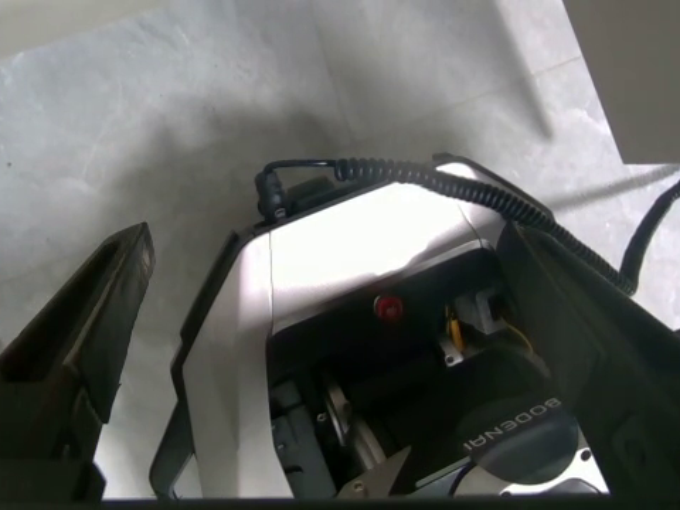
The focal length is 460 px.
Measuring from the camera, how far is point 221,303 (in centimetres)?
43.2

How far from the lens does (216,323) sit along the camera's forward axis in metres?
0.43

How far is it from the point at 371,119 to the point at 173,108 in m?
0.28

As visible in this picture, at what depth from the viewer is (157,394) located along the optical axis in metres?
0.66

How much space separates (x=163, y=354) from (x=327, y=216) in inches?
14.48

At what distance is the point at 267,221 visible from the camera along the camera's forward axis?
450 millimetres

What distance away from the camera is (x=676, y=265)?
913 mm

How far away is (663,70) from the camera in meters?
0.58

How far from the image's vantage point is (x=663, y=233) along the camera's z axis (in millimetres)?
890

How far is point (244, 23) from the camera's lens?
0.61 meters

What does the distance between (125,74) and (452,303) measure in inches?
19.15

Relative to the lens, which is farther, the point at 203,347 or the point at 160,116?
the point at 160,116

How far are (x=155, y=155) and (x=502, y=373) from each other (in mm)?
488

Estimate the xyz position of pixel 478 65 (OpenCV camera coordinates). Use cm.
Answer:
(20.1, -28.1, 72.2)

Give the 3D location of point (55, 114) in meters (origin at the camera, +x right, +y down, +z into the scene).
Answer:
(-0.359, -0.178, 0.558)

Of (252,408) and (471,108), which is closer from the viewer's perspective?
(252,408)

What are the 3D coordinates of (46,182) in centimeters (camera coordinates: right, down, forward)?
(-37.9, -9.4, 56.8)

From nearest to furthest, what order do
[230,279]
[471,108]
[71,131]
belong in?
[230,279] → [71,131] → [471,108]

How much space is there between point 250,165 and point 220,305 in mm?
274

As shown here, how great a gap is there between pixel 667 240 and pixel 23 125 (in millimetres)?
1045

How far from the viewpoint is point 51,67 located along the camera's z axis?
548 mm

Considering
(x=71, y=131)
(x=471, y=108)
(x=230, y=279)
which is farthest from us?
(x=471, y=108)

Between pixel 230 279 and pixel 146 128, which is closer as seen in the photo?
pixel 230 279
